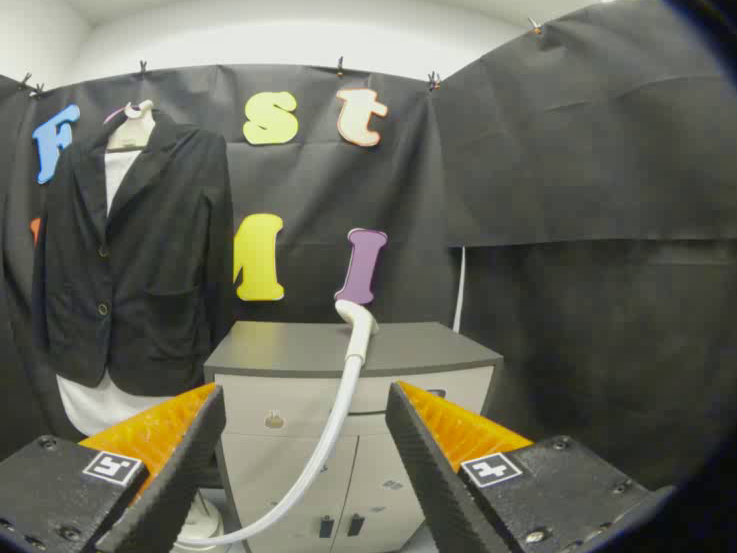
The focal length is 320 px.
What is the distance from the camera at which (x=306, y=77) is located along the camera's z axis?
3.191ft

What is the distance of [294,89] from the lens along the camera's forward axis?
0.968m

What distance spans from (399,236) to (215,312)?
0.736 meters

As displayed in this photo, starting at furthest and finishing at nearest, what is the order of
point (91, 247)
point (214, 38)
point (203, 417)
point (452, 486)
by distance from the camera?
point (214, 38) > point (91, 247) > point (203, 417) > point (452, 486)

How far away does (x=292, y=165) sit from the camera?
1.010 m

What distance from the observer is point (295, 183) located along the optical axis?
39.90 inches

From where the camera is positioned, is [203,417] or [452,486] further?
[203,417]

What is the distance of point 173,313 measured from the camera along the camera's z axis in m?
0.500

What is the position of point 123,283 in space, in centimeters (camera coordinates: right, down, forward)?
(-44.4, 2.0, 46.7)

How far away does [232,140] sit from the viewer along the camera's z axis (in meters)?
0.929

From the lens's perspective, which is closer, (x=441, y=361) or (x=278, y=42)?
(x=441, y=361)

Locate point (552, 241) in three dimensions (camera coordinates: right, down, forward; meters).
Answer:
(0.473, -0.093, 0.716)

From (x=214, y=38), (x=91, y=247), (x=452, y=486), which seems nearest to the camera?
(x=452, y=486)

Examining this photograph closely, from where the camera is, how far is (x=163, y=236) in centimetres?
49.8

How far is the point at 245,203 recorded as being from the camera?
95.9 centimetres

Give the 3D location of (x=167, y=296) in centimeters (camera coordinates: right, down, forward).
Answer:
(-35.1, 4.5, 49.0)

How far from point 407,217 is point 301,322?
56.2 cm

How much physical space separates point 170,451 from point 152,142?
0.657 meters

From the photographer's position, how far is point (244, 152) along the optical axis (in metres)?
0.944

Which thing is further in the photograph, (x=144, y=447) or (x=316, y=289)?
(x=316, y=289)

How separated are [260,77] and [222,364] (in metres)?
1.127

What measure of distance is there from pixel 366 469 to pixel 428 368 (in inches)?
10.72

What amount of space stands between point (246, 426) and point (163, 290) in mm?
316
